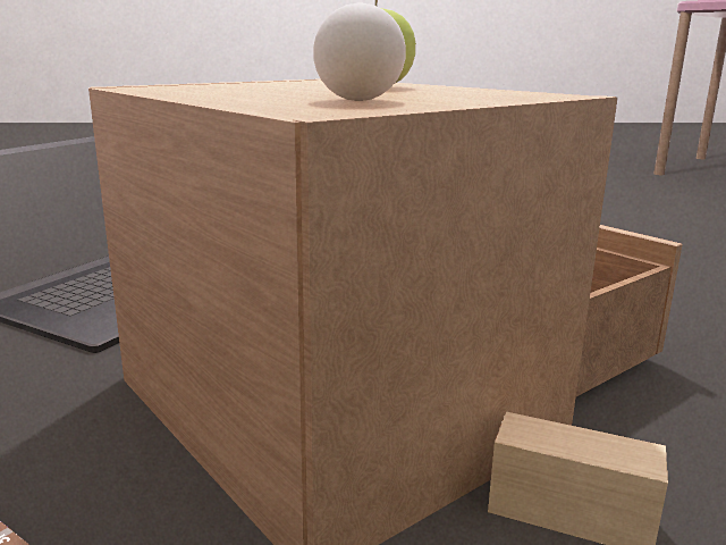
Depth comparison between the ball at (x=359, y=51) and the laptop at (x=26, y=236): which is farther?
the laptop

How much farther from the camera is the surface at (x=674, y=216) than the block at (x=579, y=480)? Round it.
approx. 95cm

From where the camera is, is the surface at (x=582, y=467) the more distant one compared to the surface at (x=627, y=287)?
no

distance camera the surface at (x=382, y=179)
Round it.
approx. 39cm

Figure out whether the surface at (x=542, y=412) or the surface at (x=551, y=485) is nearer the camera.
the surface at (x=551, y=485)

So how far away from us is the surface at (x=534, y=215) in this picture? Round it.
approx. 49cm

